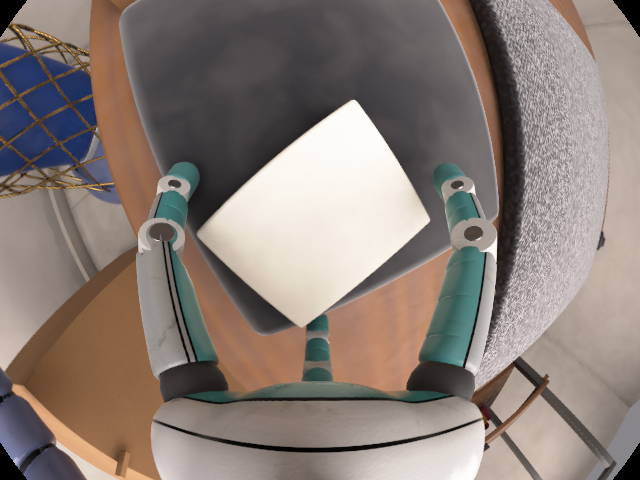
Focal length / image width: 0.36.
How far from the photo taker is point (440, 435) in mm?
25

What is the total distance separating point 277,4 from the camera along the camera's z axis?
8.6cm

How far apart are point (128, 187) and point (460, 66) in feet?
0.966

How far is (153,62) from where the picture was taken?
3.25 inches

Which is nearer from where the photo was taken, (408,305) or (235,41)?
(235,41)

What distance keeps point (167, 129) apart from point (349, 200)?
0.370 feet

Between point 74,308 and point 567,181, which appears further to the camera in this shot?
point 74,308

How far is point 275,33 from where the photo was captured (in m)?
0.095

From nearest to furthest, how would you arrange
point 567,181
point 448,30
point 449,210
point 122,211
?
point 449,210 < point 448,30 < point 567,181 < point 122,211

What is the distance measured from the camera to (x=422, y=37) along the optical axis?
0.108m

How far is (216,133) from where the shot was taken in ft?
0.360

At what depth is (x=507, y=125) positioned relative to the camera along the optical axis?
18.3cm

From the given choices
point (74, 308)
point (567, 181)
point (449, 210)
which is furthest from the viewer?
point (74, 308)

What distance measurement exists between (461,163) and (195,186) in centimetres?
18.3

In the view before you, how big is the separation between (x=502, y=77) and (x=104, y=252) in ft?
4.789

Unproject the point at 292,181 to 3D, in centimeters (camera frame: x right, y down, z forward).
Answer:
(-1.2, -2.6, 9.9)

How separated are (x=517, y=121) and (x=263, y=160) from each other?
11.04 inches

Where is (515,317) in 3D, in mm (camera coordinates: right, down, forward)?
(353, 140, 288)

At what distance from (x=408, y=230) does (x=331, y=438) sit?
114 mm

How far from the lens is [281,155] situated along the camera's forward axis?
0.310 ft

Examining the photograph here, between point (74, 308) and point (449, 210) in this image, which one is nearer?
point (449, 210)

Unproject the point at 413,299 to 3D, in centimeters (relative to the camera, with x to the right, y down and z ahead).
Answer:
(11.0, 7.0, 24.7)

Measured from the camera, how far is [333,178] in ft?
0.337
